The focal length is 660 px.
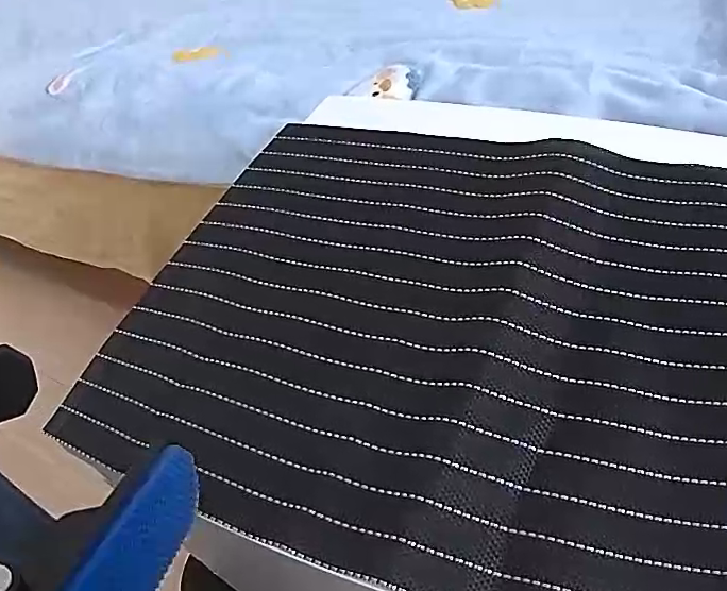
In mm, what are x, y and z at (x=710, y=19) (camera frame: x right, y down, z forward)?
(395, -322, 634)

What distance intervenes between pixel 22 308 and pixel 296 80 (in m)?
0.84

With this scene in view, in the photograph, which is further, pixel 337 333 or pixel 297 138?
pixel 297 138

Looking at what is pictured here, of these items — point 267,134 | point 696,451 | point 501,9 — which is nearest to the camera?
point 696,451

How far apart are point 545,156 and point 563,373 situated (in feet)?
0.54

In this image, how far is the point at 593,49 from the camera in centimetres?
61.0

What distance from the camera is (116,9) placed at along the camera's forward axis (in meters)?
1.09

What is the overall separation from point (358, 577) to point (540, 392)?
0.12m

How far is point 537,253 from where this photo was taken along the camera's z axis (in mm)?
346

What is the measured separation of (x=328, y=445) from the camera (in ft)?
0.98

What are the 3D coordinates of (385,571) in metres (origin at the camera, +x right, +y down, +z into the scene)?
(0.006, 0.112, 0.251)

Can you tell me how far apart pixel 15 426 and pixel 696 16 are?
120.2cm

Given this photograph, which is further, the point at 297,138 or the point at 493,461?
the point at 297,138

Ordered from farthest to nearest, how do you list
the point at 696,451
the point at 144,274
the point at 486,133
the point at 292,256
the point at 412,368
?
1. the point at 144,274
2. the point at 486,133
3. the point at 292,256
4. the point at 412,368
5. the point at 696,451

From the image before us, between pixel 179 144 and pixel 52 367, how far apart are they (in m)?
0.58

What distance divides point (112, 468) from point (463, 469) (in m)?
0.18

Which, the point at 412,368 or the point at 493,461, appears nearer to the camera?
the point at 493,461

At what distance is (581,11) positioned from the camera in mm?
718

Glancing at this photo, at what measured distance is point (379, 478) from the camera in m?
0.28

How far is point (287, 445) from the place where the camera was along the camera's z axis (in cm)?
30.5

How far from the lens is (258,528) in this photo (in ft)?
0.91

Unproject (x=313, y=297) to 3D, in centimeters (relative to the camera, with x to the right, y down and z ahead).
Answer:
(-2.9, 0.1, 36.9)

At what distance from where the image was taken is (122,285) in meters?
1.16
